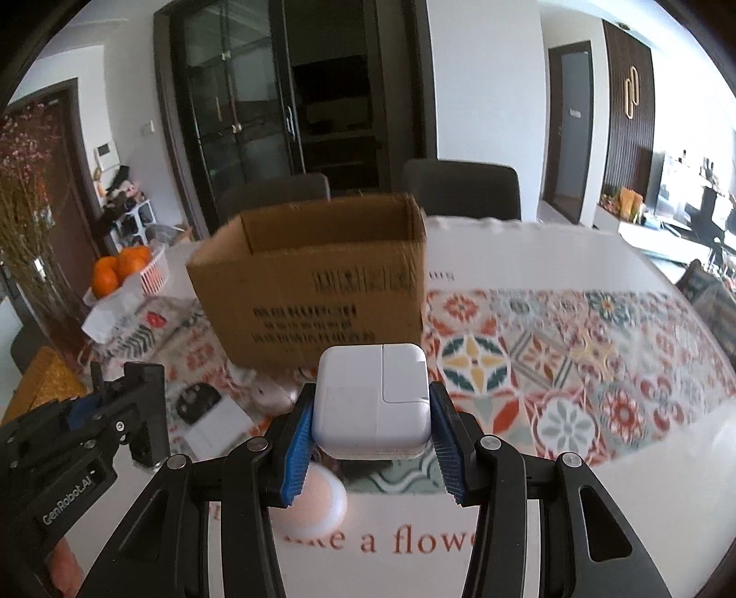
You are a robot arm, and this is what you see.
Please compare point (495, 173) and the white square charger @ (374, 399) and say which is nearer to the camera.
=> The white square charger @ (374, 399).
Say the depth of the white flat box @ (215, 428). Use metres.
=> 0.249 m.
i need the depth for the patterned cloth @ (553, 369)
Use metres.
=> 0.288 m.
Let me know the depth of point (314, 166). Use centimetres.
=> 302.7 cm.
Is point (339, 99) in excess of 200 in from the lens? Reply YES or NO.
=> NO.
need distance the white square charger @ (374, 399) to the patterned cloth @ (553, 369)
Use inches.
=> 11.4 in.
